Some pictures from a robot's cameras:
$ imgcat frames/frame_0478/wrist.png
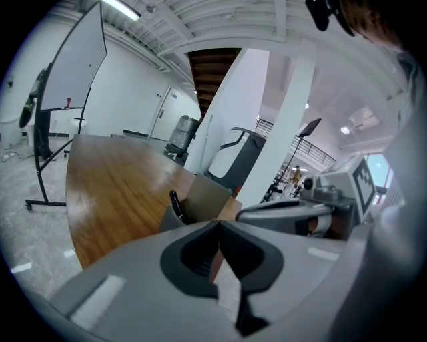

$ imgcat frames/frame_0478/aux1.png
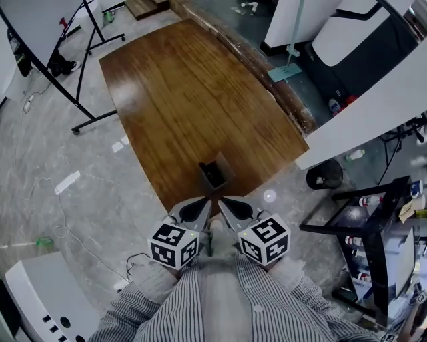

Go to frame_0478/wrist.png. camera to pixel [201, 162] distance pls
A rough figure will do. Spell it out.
four feet
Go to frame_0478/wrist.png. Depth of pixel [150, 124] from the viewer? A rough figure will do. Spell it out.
ten feet
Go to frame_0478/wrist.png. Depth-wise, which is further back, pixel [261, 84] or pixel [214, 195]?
pixel [261, 84]
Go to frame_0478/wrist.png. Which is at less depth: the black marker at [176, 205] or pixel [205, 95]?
the black marker at [176, 205]
